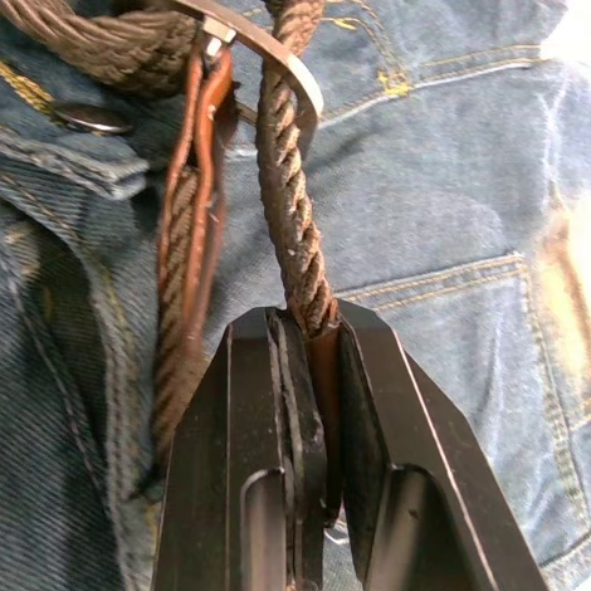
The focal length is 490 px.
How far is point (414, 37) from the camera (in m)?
0.22
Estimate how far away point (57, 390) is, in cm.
11.7
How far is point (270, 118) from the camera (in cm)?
8.8
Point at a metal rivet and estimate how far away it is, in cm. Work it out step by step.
Pixel: (81, 116)
Endpoints: (53, 111), (132, 126)
Apparent size = √((132 − 53)² + (126 − 111)²) = 80 px
Physical size ≈ 1.8 cm
Distance = focal length × physical size / apparent size = 490 × 1.8 / 80 = 11.0 cm
